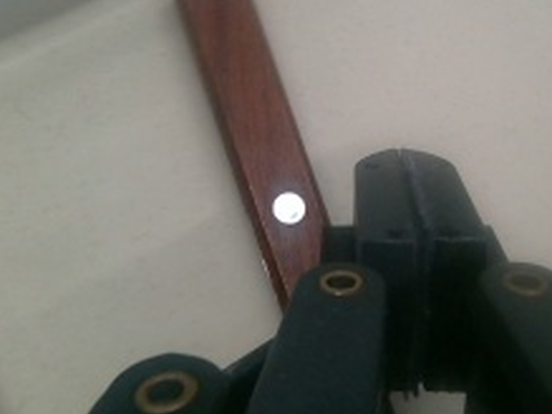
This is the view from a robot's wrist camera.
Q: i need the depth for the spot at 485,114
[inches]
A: 4.9
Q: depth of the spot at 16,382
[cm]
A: 10.4
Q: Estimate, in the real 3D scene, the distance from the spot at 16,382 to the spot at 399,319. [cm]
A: 7.0
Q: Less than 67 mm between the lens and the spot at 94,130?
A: No.
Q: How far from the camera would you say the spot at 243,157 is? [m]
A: 0.098
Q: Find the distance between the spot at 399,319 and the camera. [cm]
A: 7.8
